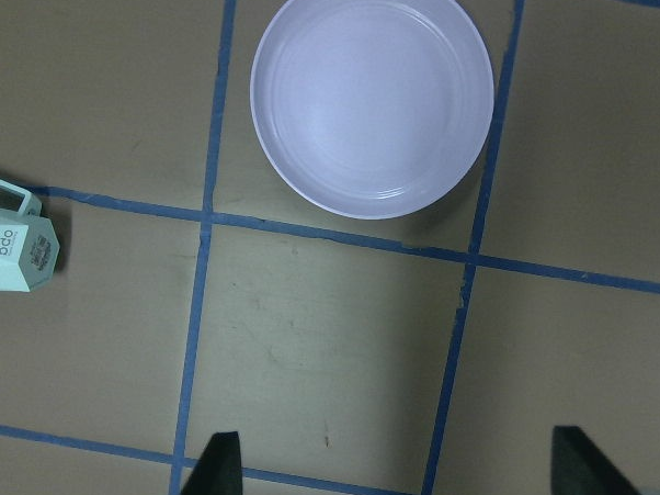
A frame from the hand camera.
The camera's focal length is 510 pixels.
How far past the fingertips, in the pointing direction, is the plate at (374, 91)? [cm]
29.8cm
